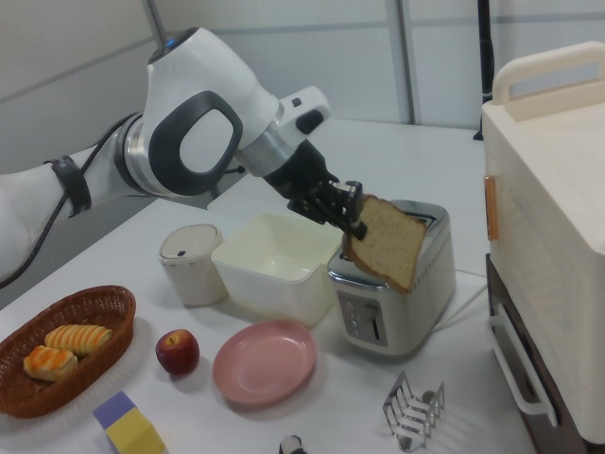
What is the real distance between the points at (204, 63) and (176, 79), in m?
0.035
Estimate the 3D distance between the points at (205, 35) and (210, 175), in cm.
15.1
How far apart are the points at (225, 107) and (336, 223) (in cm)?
25.4
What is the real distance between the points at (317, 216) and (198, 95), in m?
0.255
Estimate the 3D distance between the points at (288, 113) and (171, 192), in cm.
16.6
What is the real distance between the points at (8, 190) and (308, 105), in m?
0.329
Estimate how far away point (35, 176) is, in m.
0.602
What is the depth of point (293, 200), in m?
0.803
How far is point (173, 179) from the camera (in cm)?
59.3
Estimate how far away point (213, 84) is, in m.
0.612
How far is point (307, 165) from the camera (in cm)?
70.3
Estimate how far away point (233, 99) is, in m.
0.627
